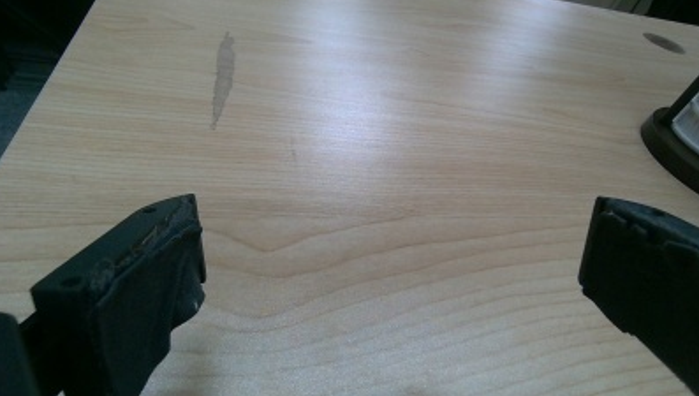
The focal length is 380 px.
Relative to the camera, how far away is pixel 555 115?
254 mm

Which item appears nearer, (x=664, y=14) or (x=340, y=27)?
(x=340, y=27)

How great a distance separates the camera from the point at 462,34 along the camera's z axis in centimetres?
31.8

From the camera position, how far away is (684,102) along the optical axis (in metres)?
0.244

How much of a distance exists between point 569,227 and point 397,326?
107 millimetres

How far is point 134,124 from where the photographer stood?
16.5 cm

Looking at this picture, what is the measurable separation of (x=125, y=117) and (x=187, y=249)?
0.118 m

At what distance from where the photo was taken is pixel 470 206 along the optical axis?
174 mm

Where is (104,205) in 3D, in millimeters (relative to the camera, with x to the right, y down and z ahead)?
(-86, 3, 135)

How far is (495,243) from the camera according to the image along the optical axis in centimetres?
16.1

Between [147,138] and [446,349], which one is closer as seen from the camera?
[446,349]

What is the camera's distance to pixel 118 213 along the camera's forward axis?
134 millimetres

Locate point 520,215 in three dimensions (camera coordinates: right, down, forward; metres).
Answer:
(0.080, 0.008, 0.177)

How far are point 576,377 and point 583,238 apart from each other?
7.2 centimetres

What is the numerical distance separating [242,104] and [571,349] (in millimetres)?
175

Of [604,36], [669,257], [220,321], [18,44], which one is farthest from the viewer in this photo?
[18,44]

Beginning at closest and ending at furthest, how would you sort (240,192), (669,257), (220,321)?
(669,257)
(220,321)
(240,192)

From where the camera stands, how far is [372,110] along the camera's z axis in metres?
0.211

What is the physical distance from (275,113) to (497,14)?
293 mm

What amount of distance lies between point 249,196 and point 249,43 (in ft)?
0.410

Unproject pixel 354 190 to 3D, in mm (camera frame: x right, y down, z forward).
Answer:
(2, -3, 165)

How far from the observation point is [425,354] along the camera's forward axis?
0.121m

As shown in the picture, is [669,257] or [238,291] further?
[238,291]
